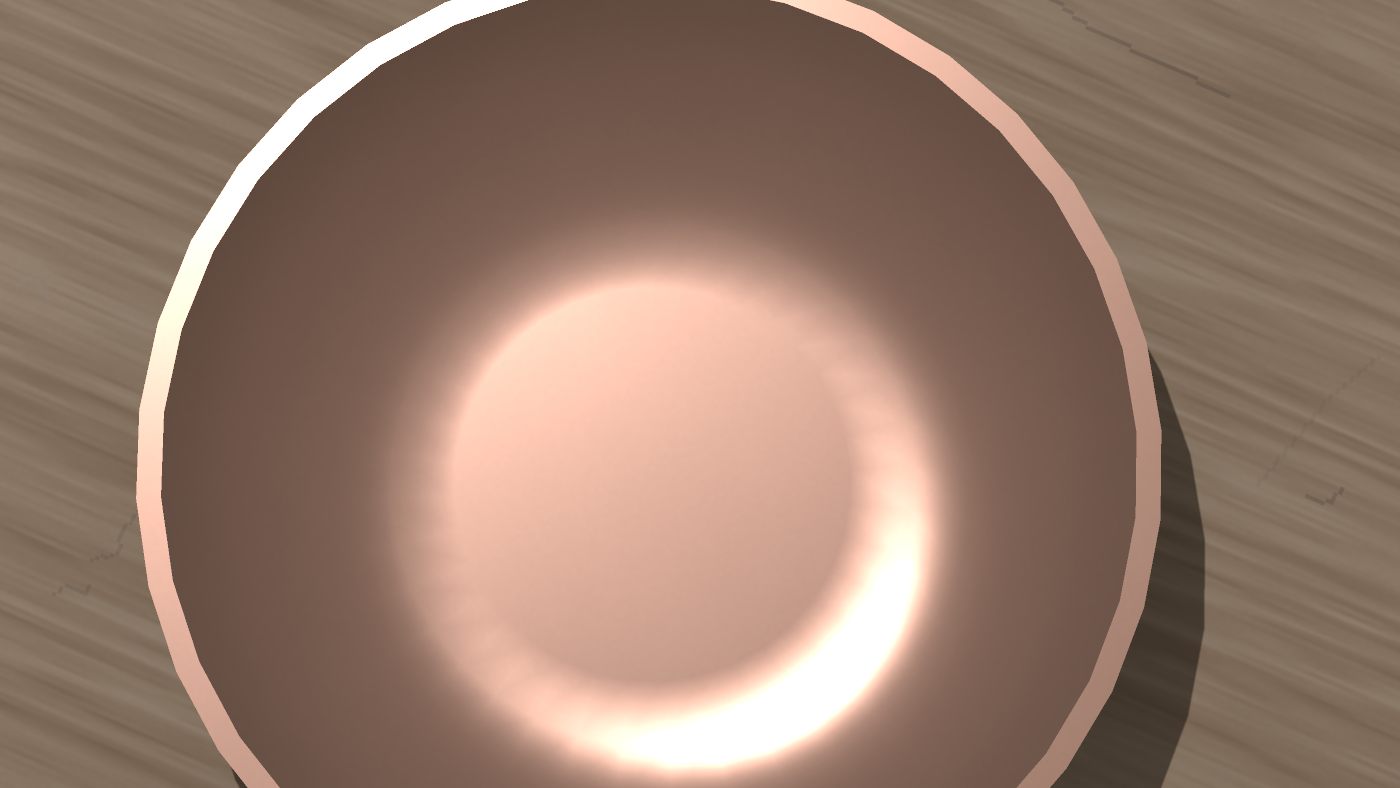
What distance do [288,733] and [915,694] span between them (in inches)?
3.05

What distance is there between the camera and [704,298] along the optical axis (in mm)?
587

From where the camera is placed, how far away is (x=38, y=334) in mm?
591

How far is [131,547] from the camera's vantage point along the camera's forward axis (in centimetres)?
58.8

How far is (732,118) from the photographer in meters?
0.583

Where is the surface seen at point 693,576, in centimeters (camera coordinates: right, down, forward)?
(-0.1, 2.3, 58.3)

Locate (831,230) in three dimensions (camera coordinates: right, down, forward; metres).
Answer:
(0.016, -0.021, 0.586)

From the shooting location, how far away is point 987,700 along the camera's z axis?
57.1 centimetres

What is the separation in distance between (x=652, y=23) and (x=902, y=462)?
63 millimetres

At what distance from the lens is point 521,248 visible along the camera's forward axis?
1.927 feet

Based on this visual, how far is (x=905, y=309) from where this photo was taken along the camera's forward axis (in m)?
0.585

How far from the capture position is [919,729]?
0.574 m

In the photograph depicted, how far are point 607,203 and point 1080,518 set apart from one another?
72mm

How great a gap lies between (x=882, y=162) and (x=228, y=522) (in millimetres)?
92
